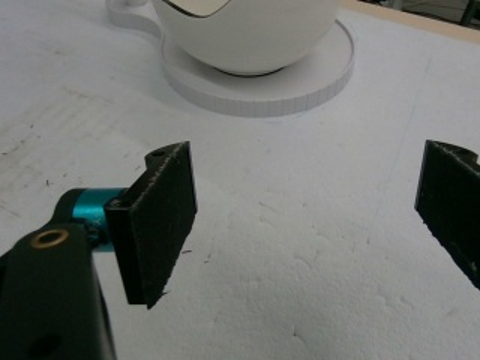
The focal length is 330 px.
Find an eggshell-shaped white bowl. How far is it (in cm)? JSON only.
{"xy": [257, 35], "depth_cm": 19.9}
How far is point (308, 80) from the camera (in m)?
0.251
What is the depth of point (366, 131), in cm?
23.5
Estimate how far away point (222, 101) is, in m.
0.237
